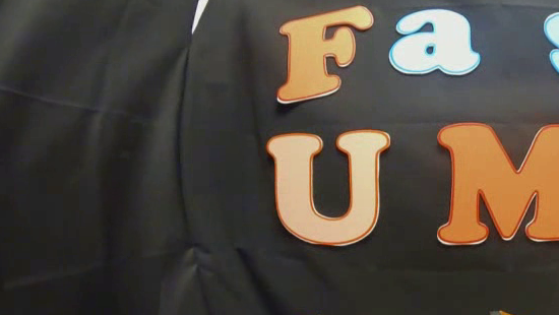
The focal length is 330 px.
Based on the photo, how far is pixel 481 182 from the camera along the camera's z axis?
1.867ft

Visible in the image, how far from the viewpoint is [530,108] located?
1.773 ft

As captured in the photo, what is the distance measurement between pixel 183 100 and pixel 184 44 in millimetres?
189

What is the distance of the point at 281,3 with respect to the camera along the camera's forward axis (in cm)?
87.7

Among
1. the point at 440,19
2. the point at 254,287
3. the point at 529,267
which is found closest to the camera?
the point at 529,267

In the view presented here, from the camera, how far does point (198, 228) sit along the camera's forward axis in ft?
2.777

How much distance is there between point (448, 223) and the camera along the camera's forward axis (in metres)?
0.592

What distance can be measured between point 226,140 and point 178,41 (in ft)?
1.190

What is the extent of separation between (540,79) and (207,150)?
853mm

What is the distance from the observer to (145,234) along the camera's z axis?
0.722 metres

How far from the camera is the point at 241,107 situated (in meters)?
0.879

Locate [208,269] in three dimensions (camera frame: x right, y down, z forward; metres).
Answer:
(-0.213, 0.330, 0.831)

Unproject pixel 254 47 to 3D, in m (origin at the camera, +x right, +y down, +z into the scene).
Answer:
(-0.092, -0.350, 0.888)

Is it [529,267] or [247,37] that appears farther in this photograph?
[247,37]

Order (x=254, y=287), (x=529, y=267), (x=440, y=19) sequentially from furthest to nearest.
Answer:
1. (x=254, y=287)
2. (x=440, y=19)
3. (x=529, y=267)

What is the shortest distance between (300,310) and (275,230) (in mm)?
243

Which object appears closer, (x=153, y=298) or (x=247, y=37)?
(x=153, y=298)

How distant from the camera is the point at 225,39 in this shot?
917mm

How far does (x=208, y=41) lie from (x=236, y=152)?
397 mm

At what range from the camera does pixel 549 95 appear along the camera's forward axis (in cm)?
52.1

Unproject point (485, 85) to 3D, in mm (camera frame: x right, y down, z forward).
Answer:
(436, -191, 593)

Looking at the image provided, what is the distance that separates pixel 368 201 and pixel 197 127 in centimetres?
51.0
